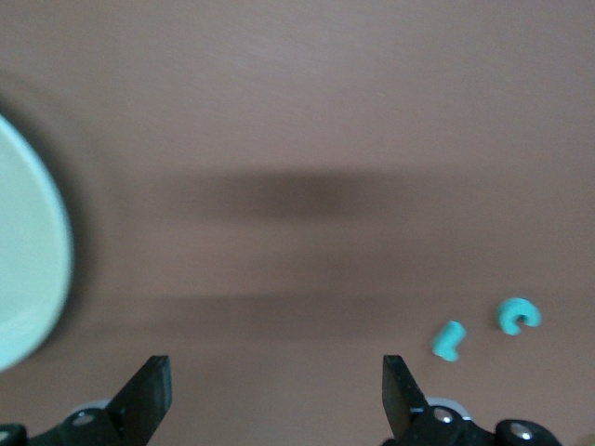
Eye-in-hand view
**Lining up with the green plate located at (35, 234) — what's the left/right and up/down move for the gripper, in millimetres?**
left: 154, up: 52

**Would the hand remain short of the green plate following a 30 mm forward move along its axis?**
Yes

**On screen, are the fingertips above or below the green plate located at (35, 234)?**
Below

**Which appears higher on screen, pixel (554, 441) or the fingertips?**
The fingertips

